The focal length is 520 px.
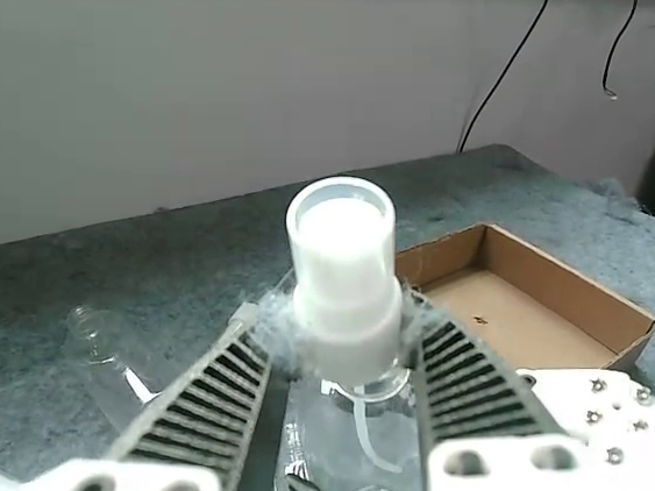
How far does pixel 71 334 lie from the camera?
0.371 m

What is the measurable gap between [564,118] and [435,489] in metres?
0.904

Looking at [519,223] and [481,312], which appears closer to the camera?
[481,312]

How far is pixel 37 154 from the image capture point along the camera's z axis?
436 millimetres

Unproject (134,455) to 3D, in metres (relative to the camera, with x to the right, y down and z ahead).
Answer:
(-0.030, 0.033, 0.083)

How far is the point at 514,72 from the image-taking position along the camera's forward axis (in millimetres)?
729

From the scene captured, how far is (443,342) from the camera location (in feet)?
0.359

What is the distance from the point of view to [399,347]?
117mm

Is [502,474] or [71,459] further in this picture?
[71,459]

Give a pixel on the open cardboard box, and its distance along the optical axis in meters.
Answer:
(524,304), 0.445 meters

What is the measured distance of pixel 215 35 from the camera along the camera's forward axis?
1.531 ft

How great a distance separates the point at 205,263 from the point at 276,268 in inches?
2.40

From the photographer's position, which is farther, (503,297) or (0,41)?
(503,297)

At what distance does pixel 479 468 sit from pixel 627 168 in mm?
1208

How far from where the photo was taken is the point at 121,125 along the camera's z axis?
461 millimetres

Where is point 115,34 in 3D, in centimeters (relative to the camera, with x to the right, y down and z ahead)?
(-17.0, -16.9, 42.2)

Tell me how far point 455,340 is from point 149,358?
29.3cm

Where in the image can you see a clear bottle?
[349, 443]

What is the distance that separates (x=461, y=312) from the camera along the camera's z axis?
0.429m
